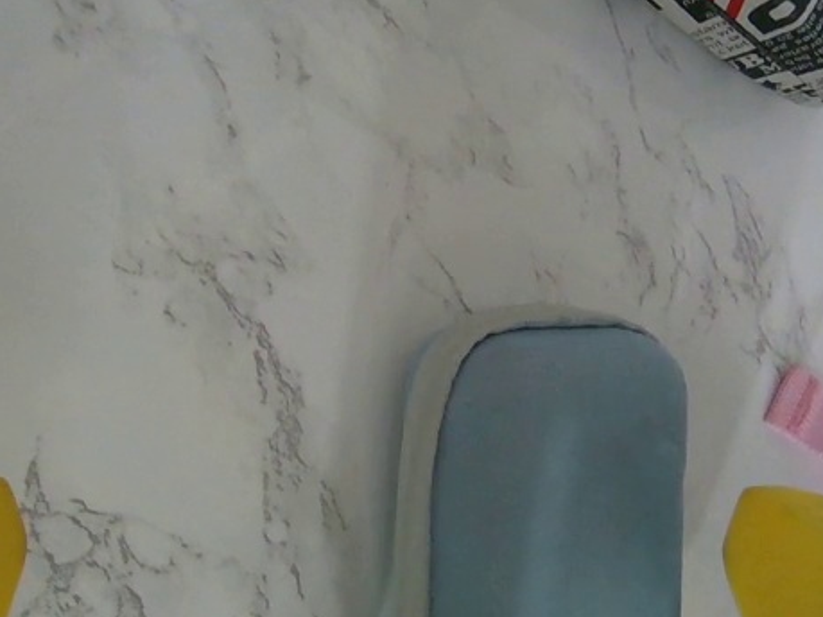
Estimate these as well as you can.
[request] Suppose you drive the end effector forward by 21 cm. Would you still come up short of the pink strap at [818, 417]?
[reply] no
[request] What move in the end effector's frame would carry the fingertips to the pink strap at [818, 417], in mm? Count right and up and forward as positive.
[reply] 165, -93, 140
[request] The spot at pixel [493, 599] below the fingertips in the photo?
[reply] yes
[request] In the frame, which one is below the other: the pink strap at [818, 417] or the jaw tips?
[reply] the jaw tips
